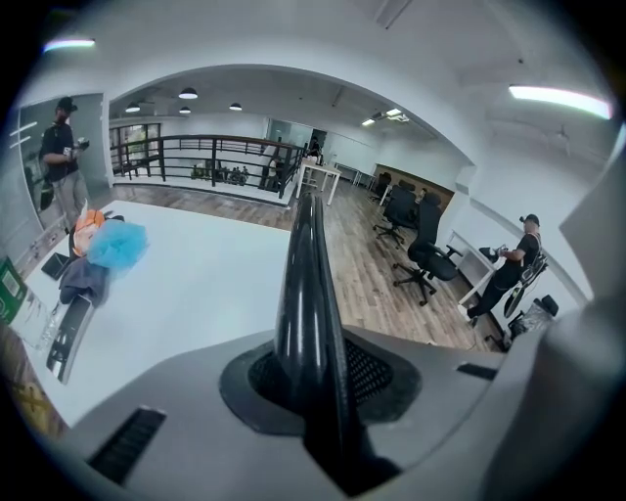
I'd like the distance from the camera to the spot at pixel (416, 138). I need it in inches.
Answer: Roughly 147.3 inches.
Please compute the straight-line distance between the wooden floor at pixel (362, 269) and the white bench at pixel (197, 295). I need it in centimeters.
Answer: The distance is about 165.7 centimeters.
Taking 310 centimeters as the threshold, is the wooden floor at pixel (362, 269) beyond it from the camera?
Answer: no
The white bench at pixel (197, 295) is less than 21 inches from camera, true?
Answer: yes
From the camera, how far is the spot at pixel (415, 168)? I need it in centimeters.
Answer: The depth is 385.3 centimeters.
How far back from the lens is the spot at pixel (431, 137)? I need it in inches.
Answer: Roughly 122.3 inches from the viewpoint.
